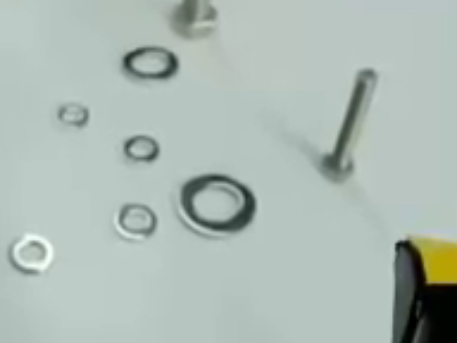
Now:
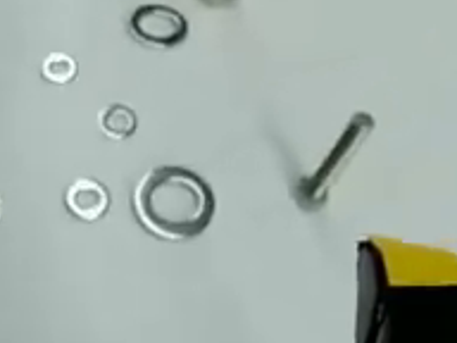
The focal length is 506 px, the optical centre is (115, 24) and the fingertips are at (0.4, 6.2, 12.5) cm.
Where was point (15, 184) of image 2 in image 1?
[61, 225]
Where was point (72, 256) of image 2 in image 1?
[132, 274]
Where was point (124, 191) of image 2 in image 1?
[167, 206]
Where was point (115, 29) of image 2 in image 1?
[112, 74]
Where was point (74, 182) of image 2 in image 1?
[117, 209]
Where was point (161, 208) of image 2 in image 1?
[205, 212]
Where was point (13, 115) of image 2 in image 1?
[40, 165]
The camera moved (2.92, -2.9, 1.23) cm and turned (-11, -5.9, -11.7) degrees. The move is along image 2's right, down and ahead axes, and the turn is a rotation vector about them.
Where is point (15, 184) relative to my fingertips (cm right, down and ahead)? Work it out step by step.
Same point in image 1: (61, 225)
Lens distortion: large, but it has little effect on this depth
With the camera's turn undone = (61, 225) rotated by (11, 5.9, 11.7) degrees = (87, 110)
Disparity in y = 110 - 184 = -74 px
Pixels from centre = 110 - 24 = 86 px
Depth = (focal length * move down - pixels from centre * move ahead) / disparity = (506 * (-2.9) - 86 * 1.23) / (-74) = (-1467.4 - 105.78) / (-74) = -1573.18 / (-74) = 21.3 cm
Right of the camera: about -4.5 cm
Down from the camera: about 7.1 cm
From the fingertips = (right, down, depth) - fingertips = (-4.5, 7.1, 21.3) - (0.4, 6.2, 12.5) = (-4.9, 0.9, 8.8) cm
Would closing now pinch that exact spot? no
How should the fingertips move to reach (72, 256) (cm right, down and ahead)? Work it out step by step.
Same point in image 1: (132, 274)
Lens distortion: large, but it has little effect on this depth
With the camera's turn undone = (132, 274) rotated by (11, 5.9, 11.7) degrees = (143, 167)
Disparity in y = 167 - 256 = -89 px
Pixels from centre = 167 - 24 = 143 px
Depth = (focal length * move down - pixels from centre * move ahead) / disparity = (506 * (-2.9) - 143 * 1.23) / (-89) = (-1467.4 - 175.89) / (-89) = -1643.29 / (-89) = 18.5 cm
Right of the camera: about -1.7 cm
Down from the camera: about 9.1 cm
From the fingertips = (right, down, depth) - fingertips = (-1.7, 9.1, 18.5) - (0.4, 6.2, 12.5) = (-2.1, 2.9, 6.0) cm
Would closing now pinch that exact spot? no
